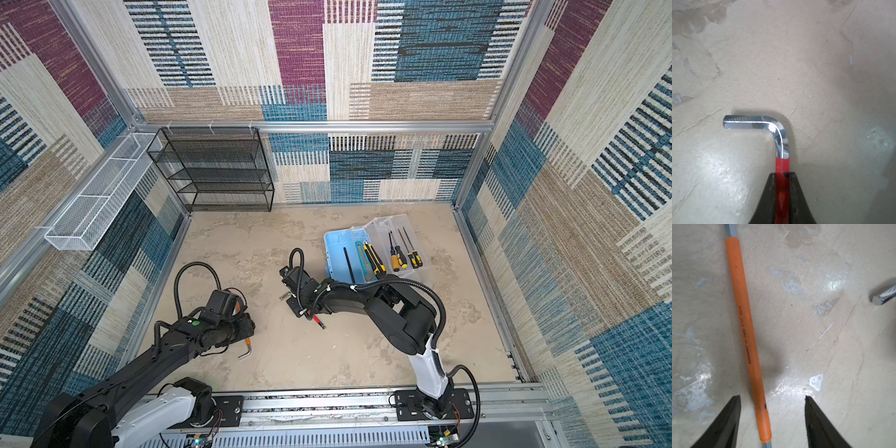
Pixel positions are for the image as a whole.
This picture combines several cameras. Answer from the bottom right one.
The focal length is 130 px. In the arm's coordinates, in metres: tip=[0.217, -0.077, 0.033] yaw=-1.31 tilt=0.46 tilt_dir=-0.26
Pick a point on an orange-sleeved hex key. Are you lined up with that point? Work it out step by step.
Orange-sleeved hex key: pixel (747, 332)
Where the gripper would land: (766, 394)
Gap right in the picture ~ -0.016 m
Gap up in the picture ~ 0.050 m
Picture right, in the arm's axes = (cos(yaw), sin(yaw)) = (cos(-1.31), sin(-1.31)) = (0.258, -0.966)
Picture up, in the arm's axes = (-sin(yaw), cos(yaw)) = (0.966, 0.258)
Move = gap right * picture right + gap up * picture up = -0.016 * (0.258, -0.966) + 0.050 * (0.966, 0.258) = (0.044, 0.028) m
Goal = tip + move = (0.217, -0.077) + (0.044, 0.028) = (0.261, -0.049) m
Distance to move = sqrt(0.044**2 + 0.028**2) = 0.052 m
Lined up (within 0.02 m)? 0.052 >= 0.02, so no
